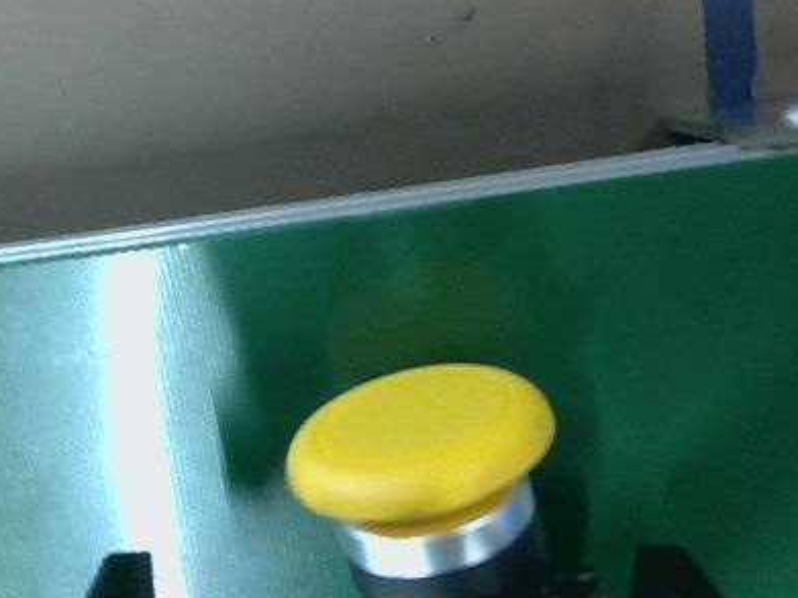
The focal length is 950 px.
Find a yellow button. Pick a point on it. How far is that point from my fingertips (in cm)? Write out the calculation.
Where the fingertips would meet: pixel (390, 584), depth: about 16.0 cm
Yellow button: pixel (419, 447), depth: about 13.5 cm
Ahead = object depth - fingertip depth = 13.5 - 16.0 = -2.5 cm
Right of the fingertips: about 0.2 cm
Down from the fingertips: about -2.8 cm
Total distance = sqrt(ahead^2 + right^2 + down^2) = sqrt((-2.5)^2 + 0.2^2 + (-2.8)^2) = 3.8 cm
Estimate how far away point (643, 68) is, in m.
0.211
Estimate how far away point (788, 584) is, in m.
0.154
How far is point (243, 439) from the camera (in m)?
0.165
